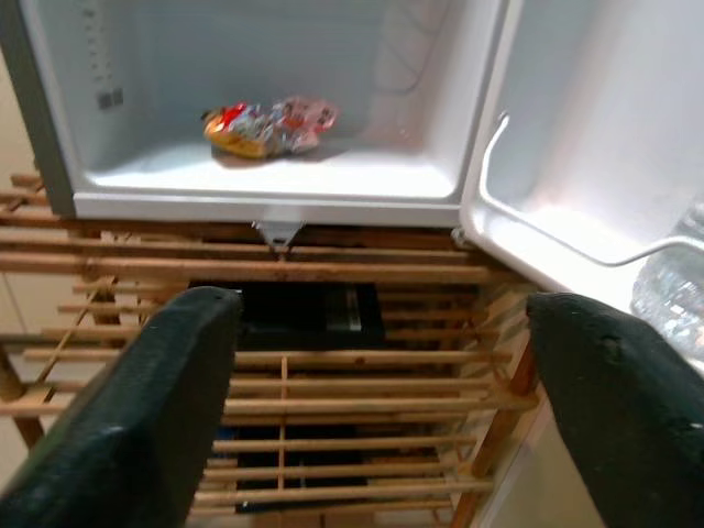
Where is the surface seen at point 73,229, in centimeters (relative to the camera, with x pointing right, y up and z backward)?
(-26.7, 2.8, -42.1)

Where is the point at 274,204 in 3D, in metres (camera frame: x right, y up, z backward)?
(-0.075, 0.052, -0.419)

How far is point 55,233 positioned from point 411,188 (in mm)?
345

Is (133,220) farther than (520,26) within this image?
Yes

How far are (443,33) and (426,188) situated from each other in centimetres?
16.9

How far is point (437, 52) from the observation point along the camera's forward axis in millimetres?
491

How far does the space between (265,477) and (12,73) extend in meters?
0.56

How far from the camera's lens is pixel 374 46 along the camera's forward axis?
0.54 meters

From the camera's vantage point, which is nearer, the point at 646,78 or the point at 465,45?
the point at 646,78

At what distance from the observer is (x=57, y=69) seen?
355 mm

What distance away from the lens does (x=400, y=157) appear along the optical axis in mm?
521

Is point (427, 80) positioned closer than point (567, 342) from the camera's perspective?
No

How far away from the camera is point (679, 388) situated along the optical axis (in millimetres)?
62

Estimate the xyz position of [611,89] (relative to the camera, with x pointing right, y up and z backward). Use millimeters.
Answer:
(155, 102, -268)

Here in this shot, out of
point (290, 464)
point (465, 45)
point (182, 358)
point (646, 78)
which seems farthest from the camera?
point (290, 464)

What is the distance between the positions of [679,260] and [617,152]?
82 mm

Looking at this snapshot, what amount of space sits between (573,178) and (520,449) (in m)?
0.43

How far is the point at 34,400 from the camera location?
46.6 centimetres

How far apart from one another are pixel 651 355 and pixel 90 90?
47.1cm

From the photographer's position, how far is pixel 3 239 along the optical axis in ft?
1.25

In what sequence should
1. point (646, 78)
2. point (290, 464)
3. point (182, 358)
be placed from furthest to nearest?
1. point (290, 464)
2. point (646, 78)
3. point (182, 358)

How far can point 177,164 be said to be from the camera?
17.87 inches

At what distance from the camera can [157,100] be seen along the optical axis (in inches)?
21.01
